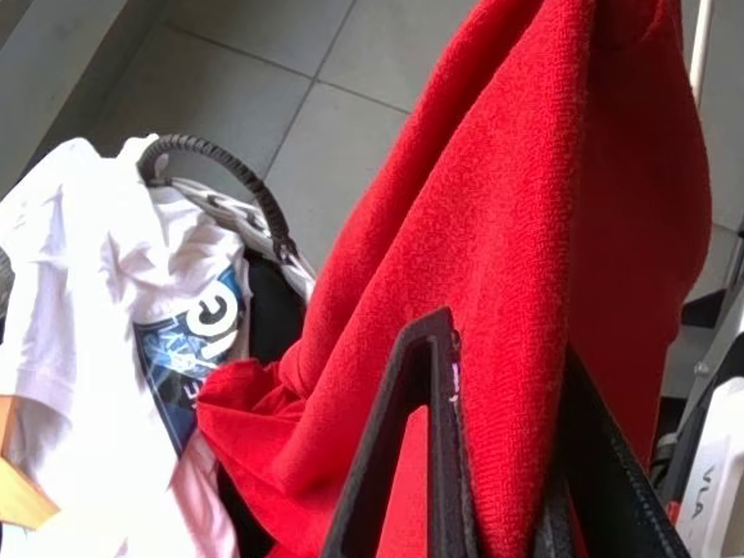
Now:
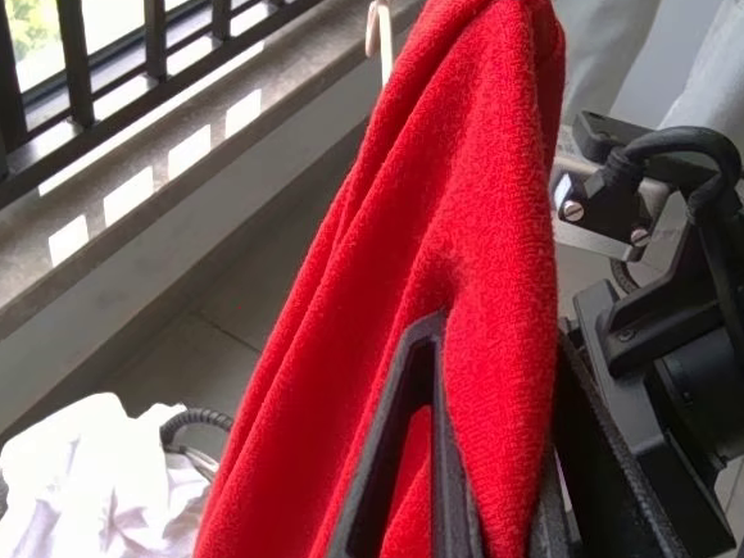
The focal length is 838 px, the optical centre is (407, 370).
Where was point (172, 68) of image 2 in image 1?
out of view
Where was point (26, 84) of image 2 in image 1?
out of view
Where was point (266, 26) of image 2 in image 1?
out of view
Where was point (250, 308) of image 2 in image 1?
[222, 5]
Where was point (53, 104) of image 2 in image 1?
out of view
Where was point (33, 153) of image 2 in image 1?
out of view
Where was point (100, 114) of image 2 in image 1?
out of view
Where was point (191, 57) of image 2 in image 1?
out of view
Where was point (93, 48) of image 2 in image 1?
out of view
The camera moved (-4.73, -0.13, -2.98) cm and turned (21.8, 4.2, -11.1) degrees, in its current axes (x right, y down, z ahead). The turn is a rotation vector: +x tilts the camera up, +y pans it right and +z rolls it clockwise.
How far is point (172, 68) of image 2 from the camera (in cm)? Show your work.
Same point in image 1: out of view, so can't triangulate
Depth ~ 108.7 cm
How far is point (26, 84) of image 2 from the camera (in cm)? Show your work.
Same point in image 1: out of view, so can't triangulate
Depth ~ 96.1 cm
